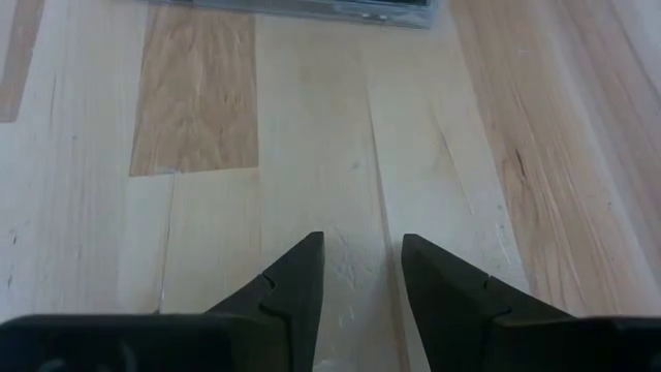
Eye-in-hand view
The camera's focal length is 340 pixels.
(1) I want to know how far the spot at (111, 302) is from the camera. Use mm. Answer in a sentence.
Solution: The depth is 105 millimeters.
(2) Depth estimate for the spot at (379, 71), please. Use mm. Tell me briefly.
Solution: Approximately 139 millimeters.
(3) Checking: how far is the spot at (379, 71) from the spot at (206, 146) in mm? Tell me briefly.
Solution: 75 millimeters
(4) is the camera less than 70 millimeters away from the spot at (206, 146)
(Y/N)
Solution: N.
